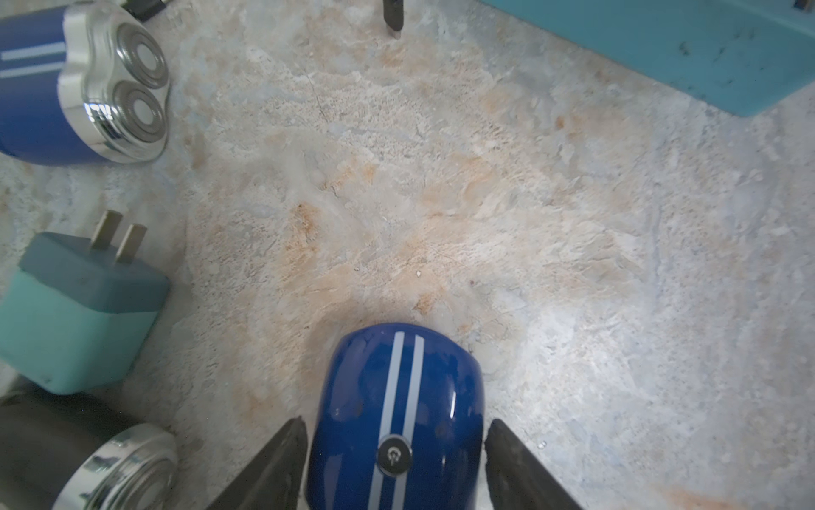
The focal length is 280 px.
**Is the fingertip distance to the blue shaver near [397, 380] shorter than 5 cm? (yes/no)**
Yes.

